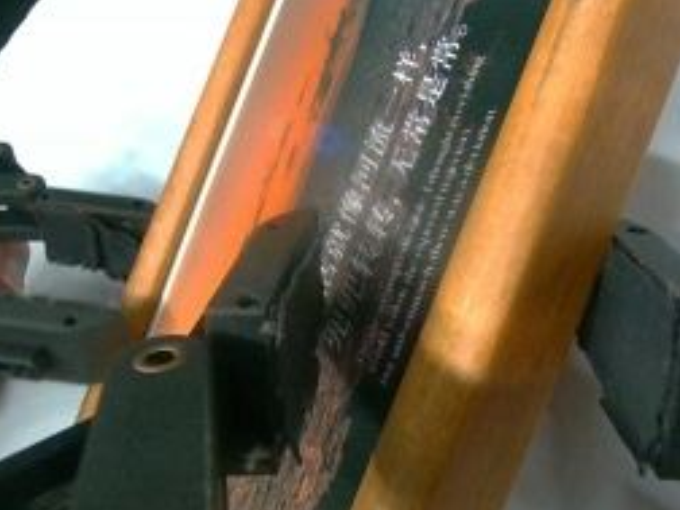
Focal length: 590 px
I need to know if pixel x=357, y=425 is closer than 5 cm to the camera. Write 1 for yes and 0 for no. 0
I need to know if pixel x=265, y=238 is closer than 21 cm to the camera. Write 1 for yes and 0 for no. 1
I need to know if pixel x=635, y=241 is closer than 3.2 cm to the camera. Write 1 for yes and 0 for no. 0
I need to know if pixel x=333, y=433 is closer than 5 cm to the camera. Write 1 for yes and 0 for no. 0
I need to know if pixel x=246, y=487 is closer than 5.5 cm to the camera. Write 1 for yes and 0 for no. 0
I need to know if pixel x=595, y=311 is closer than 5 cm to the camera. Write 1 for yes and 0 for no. 0
